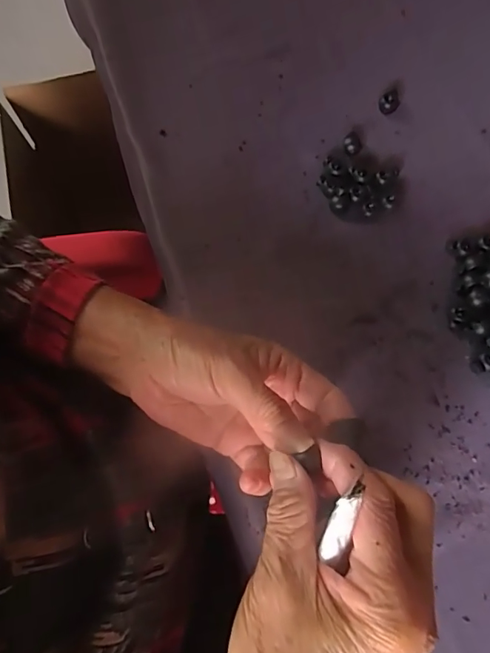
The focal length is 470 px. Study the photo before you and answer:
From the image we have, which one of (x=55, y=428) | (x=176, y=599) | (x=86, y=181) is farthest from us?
(x=86, y=181)

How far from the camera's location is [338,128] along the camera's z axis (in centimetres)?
38.2

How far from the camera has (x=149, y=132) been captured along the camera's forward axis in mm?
385

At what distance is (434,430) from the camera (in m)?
0.316

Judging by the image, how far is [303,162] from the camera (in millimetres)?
375

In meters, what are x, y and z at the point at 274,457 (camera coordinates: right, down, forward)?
(0.014, 0.062, 0.221)

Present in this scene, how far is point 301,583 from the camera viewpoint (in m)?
0.189

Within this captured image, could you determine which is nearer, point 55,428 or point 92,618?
point 92,618

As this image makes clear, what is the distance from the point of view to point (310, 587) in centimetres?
18.7

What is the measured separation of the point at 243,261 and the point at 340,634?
240mm

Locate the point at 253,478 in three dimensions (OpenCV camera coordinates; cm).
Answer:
(0.4, 8.0, 24.6)

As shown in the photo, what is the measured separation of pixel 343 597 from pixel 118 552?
148 millimetres

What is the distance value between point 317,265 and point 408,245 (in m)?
0.071

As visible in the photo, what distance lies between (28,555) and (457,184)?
0.385 m

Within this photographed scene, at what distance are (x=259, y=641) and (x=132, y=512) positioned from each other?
0.127 metres

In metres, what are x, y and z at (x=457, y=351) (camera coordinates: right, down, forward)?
(0.149, 0.017, 0.329)

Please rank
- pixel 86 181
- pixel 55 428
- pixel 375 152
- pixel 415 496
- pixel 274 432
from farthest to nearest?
pixel 86 181 → pixel 375 152 → pixel 55 428 → pixel 274 432 → pixel 415 496

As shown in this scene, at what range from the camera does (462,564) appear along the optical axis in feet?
0.960

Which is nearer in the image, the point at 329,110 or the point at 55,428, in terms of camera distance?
the point at 55,428

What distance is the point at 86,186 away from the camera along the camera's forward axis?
815 millimetres

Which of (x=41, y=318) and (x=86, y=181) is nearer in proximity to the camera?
(x=41, y=318)

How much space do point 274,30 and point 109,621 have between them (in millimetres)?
453

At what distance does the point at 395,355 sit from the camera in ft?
1.080
